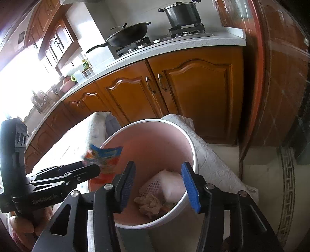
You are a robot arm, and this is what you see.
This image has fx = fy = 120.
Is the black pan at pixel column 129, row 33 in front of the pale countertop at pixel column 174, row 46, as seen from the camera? no
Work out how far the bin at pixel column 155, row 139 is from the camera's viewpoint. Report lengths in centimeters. 27 cm, roughly.
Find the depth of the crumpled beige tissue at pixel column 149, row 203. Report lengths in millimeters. It's 249 mm away.
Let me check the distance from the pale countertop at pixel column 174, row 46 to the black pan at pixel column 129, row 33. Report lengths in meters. ~0.43 m
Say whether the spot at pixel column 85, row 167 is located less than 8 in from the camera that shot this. yes
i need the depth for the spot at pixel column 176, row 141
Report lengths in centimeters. 24 cm, roughly.
